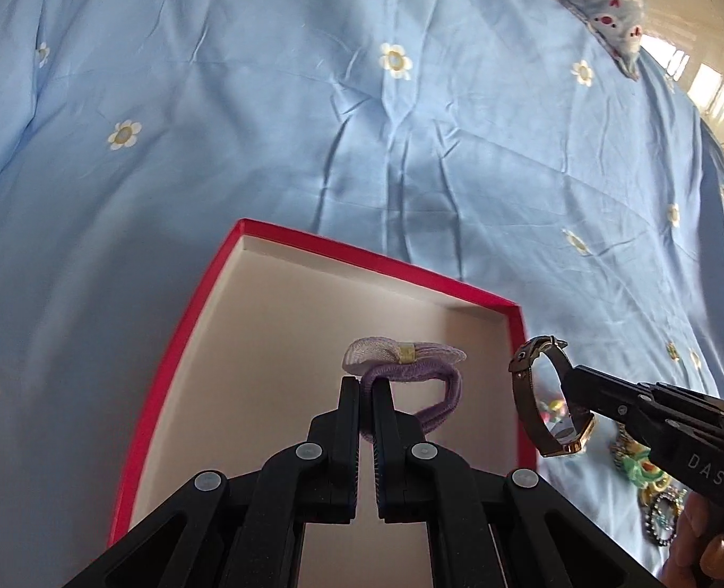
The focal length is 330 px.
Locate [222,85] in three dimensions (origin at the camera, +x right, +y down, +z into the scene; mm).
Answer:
(-157, -237, 291)

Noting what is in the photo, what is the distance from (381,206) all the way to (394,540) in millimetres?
289

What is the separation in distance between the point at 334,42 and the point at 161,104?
212 mm

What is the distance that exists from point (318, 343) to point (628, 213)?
546mm

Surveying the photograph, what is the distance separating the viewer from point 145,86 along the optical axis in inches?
10.83

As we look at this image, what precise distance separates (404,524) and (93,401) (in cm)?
19.6

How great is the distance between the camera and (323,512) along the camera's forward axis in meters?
0.065

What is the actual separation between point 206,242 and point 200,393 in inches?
5.11

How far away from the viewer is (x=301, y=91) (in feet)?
1.014

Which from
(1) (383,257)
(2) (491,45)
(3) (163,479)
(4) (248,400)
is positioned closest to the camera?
(3) (163,479)

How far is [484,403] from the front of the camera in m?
0.202

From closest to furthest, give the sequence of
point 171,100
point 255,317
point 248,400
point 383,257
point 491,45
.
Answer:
point 248,400
point 255,317
point 383,257
point 171,100
point 491,45

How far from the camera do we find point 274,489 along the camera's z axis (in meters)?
0.063

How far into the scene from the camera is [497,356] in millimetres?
225

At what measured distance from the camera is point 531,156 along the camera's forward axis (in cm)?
38.4

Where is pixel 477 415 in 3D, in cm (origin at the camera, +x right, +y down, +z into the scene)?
(7.6, 7.9, 19.6)

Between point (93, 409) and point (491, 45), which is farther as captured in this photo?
point (491, 45)

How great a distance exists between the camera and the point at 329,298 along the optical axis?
0.706 ft

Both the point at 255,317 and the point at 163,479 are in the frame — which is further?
the point at 255,317

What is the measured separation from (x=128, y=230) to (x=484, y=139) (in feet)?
1.351

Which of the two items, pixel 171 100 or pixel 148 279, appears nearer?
pixel 148 279

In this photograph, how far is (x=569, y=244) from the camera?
1.158 feet

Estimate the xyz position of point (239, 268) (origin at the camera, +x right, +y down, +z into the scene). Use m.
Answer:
(-0.081, -0.017, 0.206)
